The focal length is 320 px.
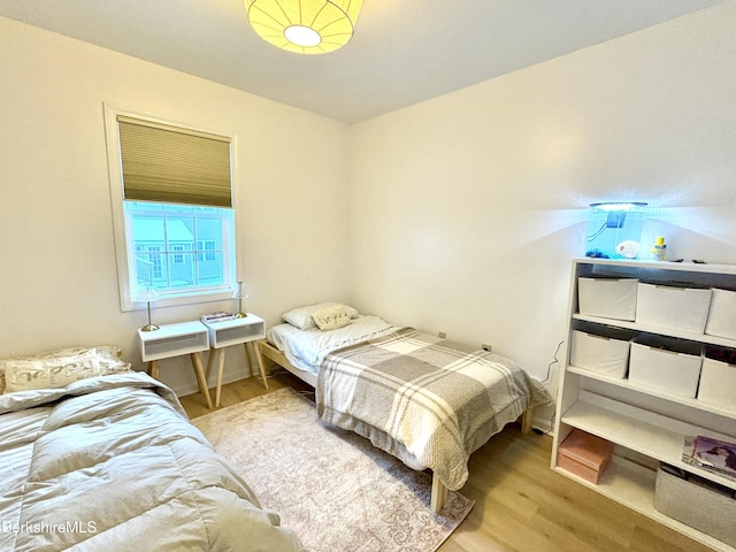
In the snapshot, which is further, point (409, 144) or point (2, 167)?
point (409, 144)

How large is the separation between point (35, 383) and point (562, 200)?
341 centimetres

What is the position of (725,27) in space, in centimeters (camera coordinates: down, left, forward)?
(-124, -178, 161)

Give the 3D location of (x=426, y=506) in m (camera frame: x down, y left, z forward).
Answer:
(1.19, -0.30, 1.67)

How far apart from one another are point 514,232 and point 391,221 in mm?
1252

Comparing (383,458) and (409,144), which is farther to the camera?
(409,144)

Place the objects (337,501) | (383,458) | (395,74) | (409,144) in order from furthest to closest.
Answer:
(409,144), (395,74), (383,458), (337,501)

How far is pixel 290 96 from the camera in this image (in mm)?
2865

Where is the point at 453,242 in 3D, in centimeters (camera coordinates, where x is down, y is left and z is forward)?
(-30, -75, 281)

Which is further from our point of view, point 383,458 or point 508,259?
point 508,259

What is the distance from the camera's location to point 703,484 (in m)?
1.55

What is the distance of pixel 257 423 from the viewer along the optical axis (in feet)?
7.82

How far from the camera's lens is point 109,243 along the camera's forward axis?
2332 millimetres

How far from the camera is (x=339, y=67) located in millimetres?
2316

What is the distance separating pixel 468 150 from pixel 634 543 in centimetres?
258

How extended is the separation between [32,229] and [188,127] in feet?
4.06

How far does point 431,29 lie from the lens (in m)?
1.88

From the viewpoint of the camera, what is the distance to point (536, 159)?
229 cm

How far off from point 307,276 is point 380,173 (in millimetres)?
1329

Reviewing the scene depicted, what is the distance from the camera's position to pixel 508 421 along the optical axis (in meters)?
2.02

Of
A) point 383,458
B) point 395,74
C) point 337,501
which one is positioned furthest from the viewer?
point 395,74

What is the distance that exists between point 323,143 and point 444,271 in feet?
6.13

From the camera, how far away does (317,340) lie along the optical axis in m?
2.68
